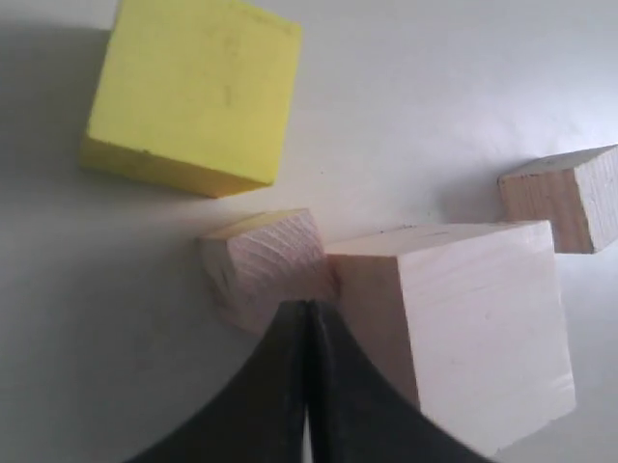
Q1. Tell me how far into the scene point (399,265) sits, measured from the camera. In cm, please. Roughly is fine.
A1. 16 centimetres

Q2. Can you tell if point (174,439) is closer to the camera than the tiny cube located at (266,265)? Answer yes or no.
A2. yes

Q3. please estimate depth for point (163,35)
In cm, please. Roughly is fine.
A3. 14 centimetres

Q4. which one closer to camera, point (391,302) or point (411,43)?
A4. point (391,302)

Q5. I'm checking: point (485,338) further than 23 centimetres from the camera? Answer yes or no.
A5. no

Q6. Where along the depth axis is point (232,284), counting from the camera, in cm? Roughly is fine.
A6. 18 centimetres

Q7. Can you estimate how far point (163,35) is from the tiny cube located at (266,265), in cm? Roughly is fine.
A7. 8 centimetres

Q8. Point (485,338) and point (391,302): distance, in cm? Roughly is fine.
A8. 4 centimetres

